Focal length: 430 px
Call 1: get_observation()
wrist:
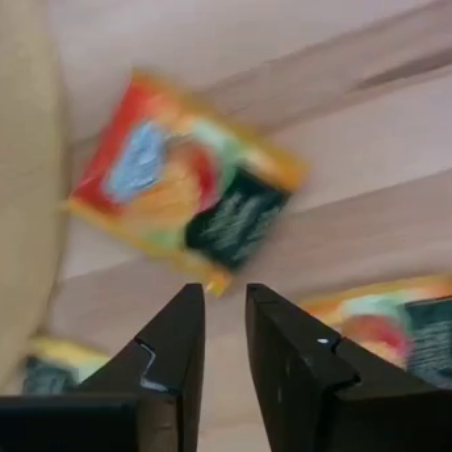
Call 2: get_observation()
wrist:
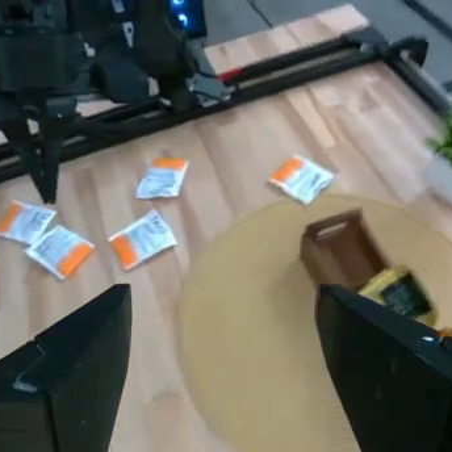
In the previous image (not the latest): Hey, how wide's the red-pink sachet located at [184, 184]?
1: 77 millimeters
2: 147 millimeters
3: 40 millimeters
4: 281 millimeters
1

